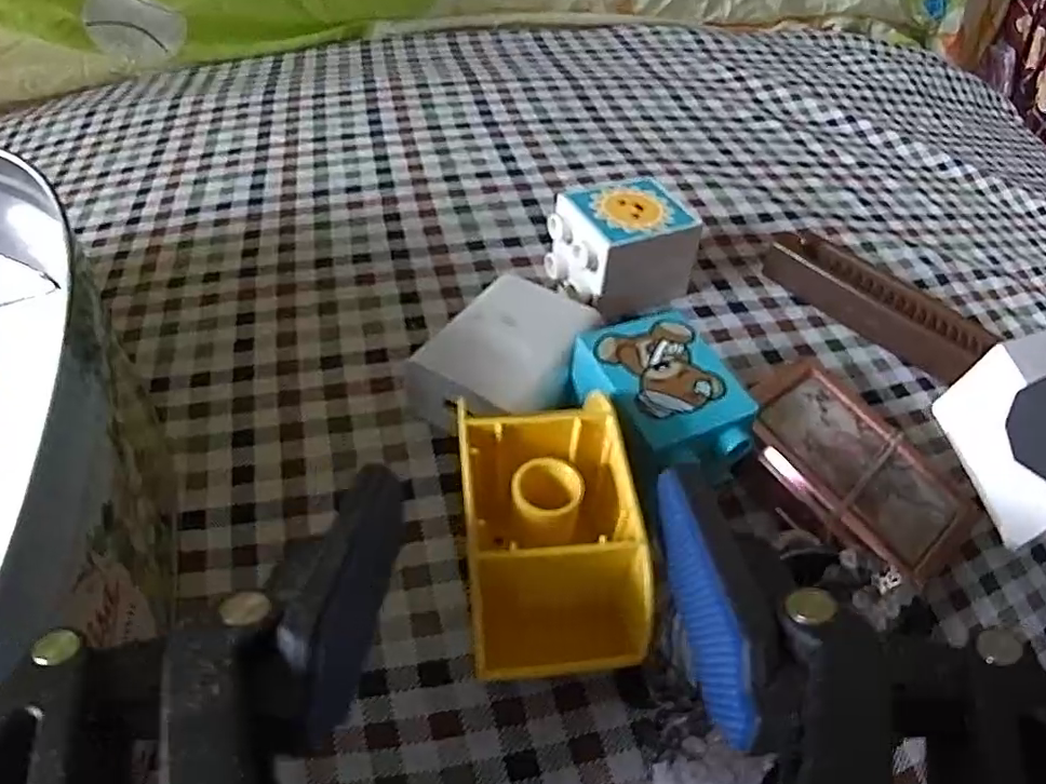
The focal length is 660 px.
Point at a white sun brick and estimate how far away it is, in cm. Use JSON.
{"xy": [629, 241], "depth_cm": 19.8}
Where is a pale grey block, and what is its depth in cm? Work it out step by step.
Location: (505, 349)
Edge pixels: (438, 331), (563, 391)
Size in the image = sqrt((563 - 438)**2 + (391 - 331)**2) = 139 px
True size ~ 3.7 cm
Distance from the camera = focal length * true size / size in the image = 660 * 3.7 / 139 = 17.6 cm
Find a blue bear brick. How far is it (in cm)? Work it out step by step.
Location: (661, 381)
Edge pixels: (592, 330), (749, 440)
Size in the image = sqrt((749 - 592)**2 + (440 - 330)**2) = 192 px
True size ~ 4.7 cm
Distance from the camera = focal length * true size / size in the image = 660 * 4.7 / 192 = 16.2 cm
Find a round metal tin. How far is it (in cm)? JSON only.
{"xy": [51, 268], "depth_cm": 18.3}
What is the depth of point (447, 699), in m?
0.12
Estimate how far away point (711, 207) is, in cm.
27.0
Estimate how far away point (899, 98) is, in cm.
40.1
